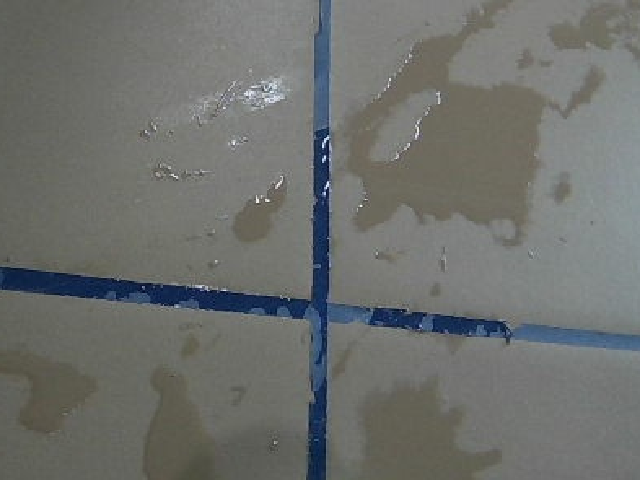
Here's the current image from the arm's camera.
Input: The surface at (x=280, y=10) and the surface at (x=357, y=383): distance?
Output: Close to 20.9 cm.
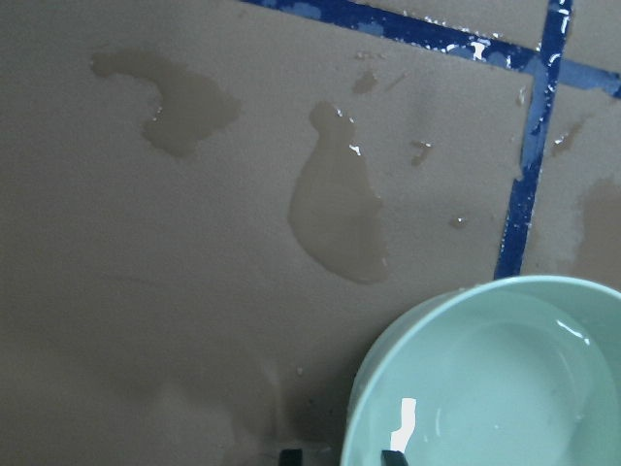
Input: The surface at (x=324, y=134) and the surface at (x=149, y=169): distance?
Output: Close to 6.4 cm.
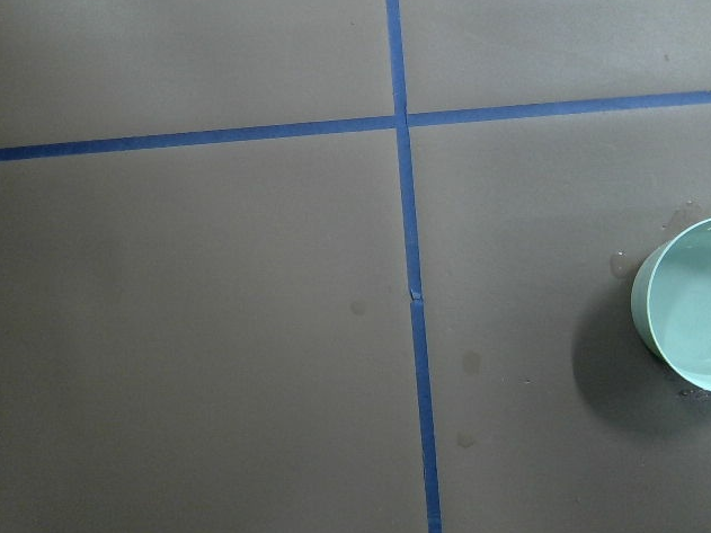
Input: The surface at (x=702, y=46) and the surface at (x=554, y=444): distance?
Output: Close to 32.0 cm.
